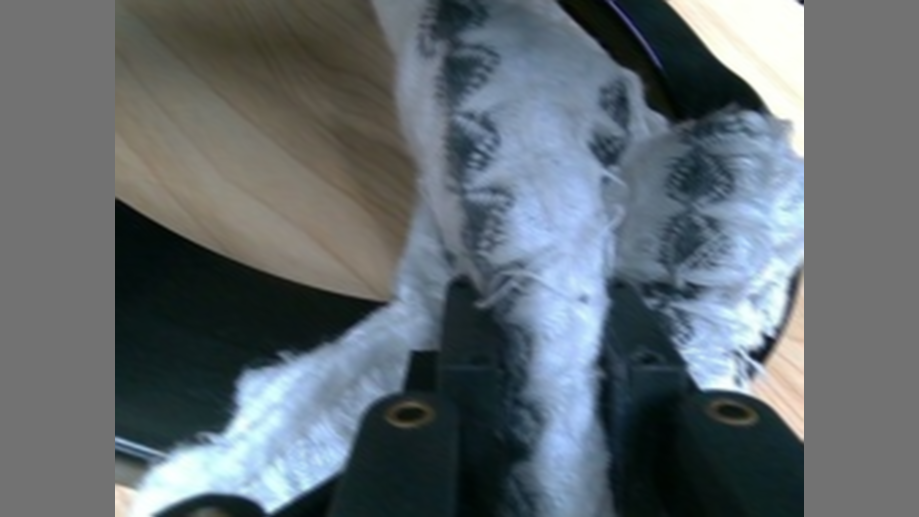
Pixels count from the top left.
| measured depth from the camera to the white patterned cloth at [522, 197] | 0.09m |
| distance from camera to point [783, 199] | 0.10m |
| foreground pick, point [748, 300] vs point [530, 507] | point [530, 507] |
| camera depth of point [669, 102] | 0.21m |
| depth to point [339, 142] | 0.15m |
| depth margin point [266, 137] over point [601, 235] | 0.06m |
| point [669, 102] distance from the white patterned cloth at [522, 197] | 0.14m |
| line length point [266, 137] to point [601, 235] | 0.09m |
